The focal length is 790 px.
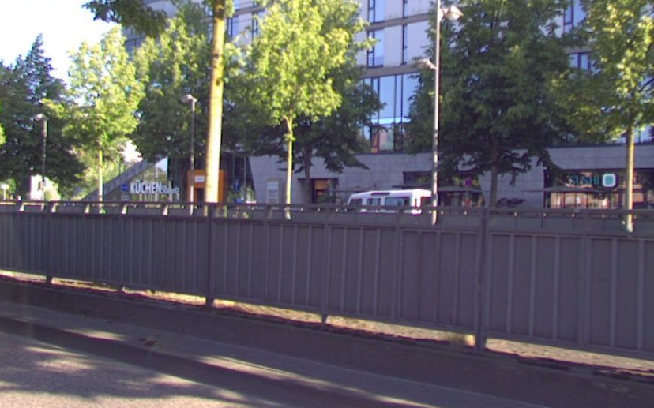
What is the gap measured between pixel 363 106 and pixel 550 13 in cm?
962

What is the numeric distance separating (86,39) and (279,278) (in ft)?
82.7

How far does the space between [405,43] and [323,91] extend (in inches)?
1177

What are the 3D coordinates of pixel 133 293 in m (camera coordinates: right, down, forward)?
(-1.95, 0.88, 7.96)

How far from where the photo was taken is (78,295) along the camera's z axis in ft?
27.5

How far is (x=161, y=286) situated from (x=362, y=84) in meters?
29.8

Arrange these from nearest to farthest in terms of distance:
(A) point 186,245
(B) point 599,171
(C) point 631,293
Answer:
(C) point 631,293 → (A) point 186,245 → (B) point 599,171

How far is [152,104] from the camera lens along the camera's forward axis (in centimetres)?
4223

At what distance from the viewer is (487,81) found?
34.6m

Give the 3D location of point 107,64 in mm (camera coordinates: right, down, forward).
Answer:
(-8294, -5149, 29685)

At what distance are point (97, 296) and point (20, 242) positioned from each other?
1913 millimetres

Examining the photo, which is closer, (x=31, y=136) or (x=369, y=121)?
(x=369, y=121)

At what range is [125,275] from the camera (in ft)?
26.5

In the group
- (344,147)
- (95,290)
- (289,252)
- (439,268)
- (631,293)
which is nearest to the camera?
(631,293)

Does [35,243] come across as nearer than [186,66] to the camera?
Yes

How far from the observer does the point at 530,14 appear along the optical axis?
29.4 m

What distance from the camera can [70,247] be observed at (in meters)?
8.77

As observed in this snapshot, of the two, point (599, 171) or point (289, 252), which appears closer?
point (289, 252)

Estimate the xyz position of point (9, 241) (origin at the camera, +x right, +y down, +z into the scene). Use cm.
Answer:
(-393, 45, 975)

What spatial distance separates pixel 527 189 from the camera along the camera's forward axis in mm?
45193

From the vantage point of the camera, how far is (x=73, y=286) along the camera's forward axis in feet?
28.5

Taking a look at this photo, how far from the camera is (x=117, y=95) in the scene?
28.8 meters

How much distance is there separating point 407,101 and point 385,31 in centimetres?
1904
